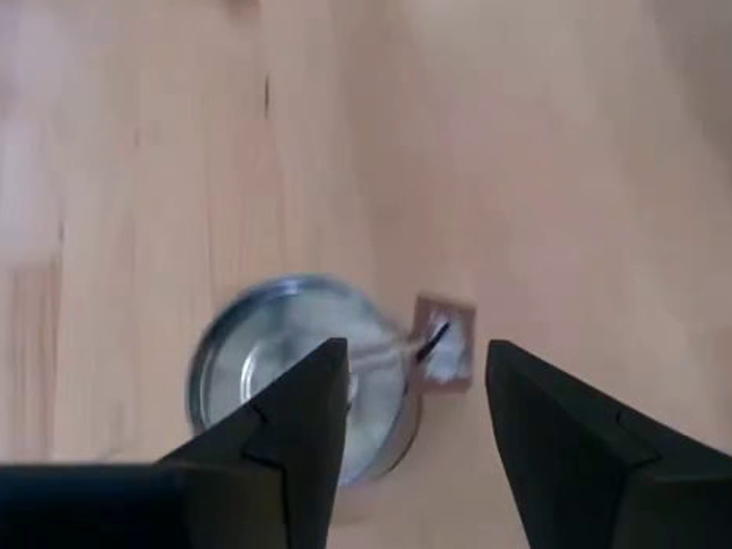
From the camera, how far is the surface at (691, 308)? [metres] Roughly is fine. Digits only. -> 0.25
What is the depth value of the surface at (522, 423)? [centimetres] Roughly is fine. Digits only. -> 9
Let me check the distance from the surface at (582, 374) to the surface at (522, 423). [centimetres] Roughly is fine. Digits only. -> 18
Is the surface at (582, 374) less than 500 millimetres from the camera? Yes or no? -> yes
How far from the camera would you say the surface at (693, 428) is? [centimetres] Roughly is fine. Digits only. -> 23
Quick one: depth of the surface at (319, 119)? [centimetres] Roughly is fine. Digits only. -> 32
